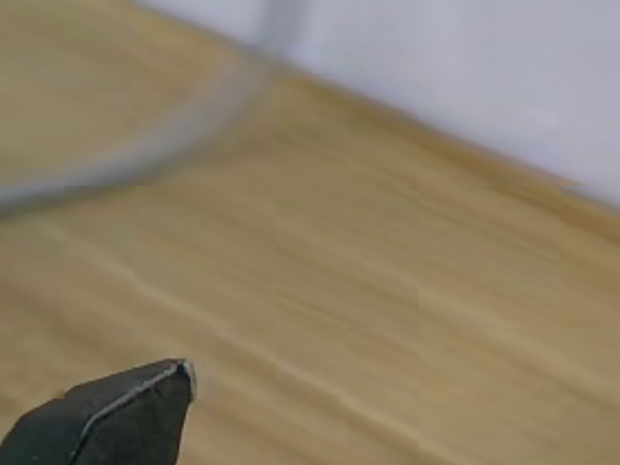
Estimate the distance between the camera and the surface at column 326, row 114. Answer: The camera is 29.2cm from the surface at column 326, row 114.
How far away does the surface at column 60, row 448 sit from the point where this was shot? Answer: Approximately 7.6cm.
Let me know whether the surface at column 277, row 231 is farther from the camera than 20cm. Answer: Yes.
